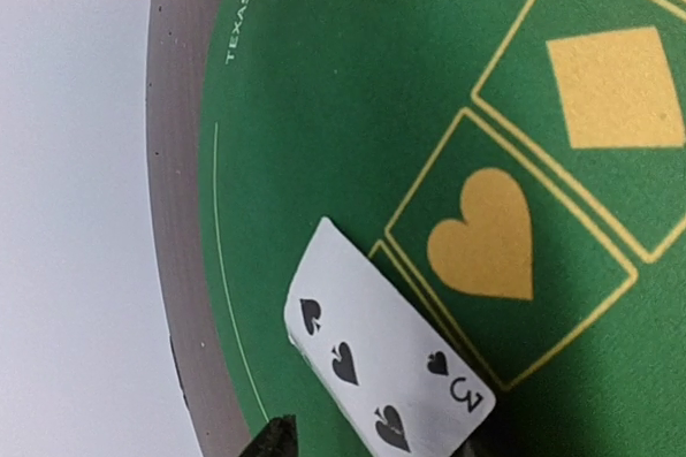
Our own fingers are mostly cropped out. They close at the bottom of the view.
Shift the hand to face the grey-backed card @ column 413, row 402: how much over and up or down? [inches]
right: 0.4 in, then up: 0.1 in

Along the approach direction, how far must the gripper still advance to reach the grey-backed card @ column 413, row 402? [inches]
0.4 in

